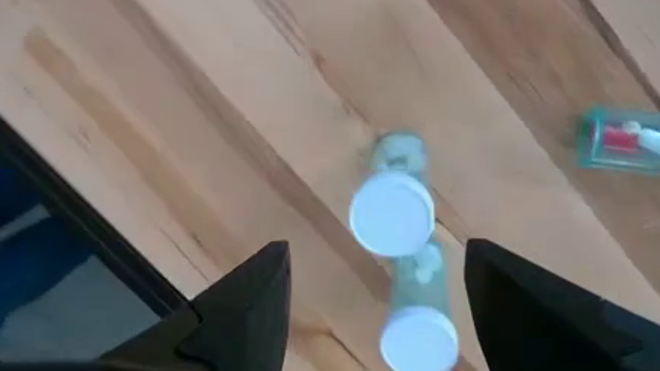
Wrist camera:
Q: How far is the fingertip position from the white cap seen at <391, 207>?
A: Roughly 0.041m.
